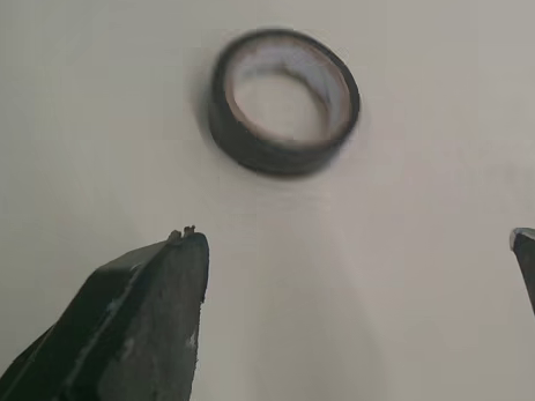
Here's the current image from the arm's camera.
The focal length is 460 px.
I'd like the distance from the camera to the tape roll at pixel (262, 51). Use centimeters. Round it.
16 centimeters.
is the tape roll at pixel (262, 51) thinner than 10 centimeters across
Yes.
